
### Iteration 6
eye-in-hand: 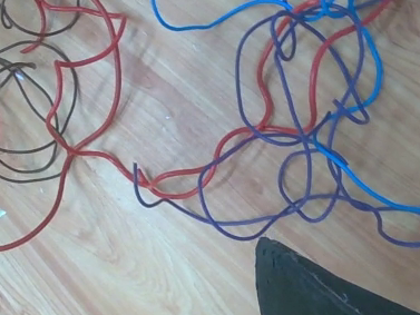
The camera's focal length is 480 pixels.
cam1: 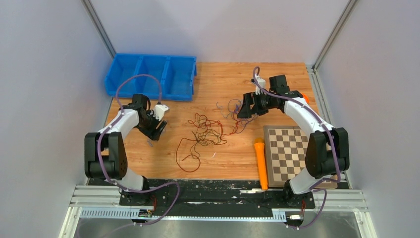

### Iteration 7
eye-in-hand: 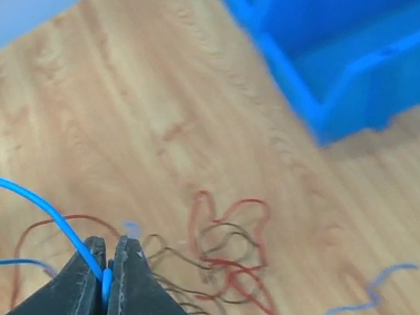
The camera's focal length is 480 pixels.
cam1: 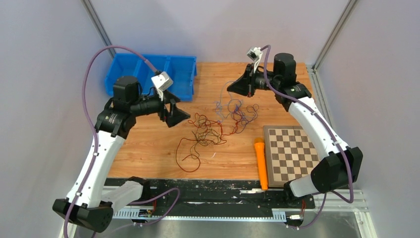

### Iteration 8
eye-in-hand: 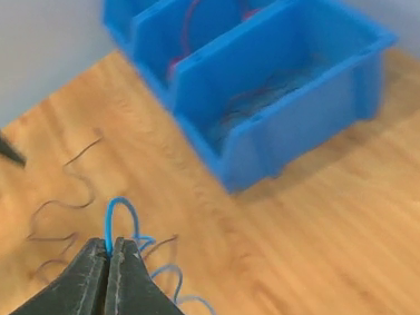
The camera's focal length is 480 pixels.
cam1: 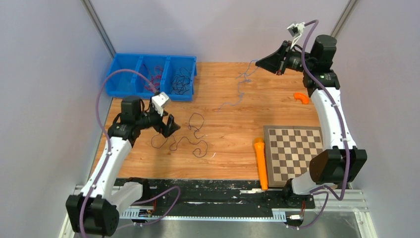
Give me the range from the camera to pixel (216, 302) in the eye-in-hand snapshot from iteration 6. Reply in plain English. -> The camera is separated from pixel (216, 302) in the eye-in-hand snapshot from iteration 6 by 27.1 centimeters.
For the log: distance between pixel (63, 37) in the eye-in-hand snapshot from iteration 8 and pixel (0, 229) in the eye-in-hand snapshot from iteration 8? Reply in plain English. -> The distance of pixel (63, 37) in the eye-in-hand snapshot from iteration 8 from pixel (0, 229) in the eye-in-hand snapshot from iteration 8 is about 38.1 centimeters.
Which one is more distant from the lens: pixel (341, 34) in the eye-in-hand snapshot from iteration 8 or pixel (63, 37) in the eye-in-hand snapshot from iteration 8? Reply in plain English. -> Depth comparison of pixel (341, 34) in the eye-in-hand snapshot from iteration 8 and pixel (63, 37) in the eye-in-hand snapshot from iteration 8: the farther is pixel (63, 37) in the eye-in-hand snapshot from iteration 8.
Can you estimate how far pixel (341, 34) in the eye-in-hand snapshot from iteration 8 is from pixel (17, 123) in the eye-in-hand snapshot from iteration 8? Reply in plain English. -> A straight line from pixel (17, 123) in the eye-in-hand snapshot from iteration 8 to pixel (341, 34) in the eye-in-hand snapshot from iteration 8 would be 57.4 centimeters long.
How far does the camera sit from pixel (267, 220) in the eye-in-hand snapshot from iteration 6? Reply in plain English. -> The image puts pixel (267, 220) in the eye-in-hand snapshot from iteration 6 at a depth of 25.9 centimeters.
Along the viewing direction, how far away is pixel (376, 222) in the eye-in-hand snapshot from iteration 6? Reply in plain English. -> The range from the camera to pixel (376, 222) in the eye-in-hand snapshot from iteration 6 is 24.0 centimeters.
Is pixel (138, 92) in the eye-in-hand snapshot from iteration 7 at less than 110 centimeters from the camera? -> Yep.
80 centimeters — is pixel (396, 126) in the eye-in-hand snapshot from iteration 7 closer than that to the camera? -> Yep.
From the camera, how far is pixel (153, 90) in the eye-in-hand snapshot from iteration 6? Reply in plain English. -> The distance from the camera to pixel (153, 90) in the eye-in-hand snapshot from iteration 6 is 27.8 centimeters.
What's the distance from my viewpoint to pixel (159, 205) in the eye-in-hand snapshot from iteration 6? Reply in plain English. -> Measured from the camera, pixel (159, 205) in the eye-in-hand snapshot from iteration 6 is 28.1 centimeters away.
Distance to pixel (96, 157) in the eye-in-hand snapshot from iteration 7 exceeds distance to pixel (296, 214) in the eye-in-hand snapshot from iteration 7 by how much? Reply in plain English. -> The depth of pixel (96, 157) in the eye-in-hand snapshot from iteration 7 exceeds that of pixel (296, 214) in the eye-in-hand snapshot from iteration 7 by 9.3 centimeters.
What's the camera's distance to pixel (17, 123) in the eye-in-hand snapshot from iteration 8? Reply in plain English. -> Pixel (17, 123) in the eye-in-hand snapshot from iteration 8 sits 86.3 centimeters from the camera.
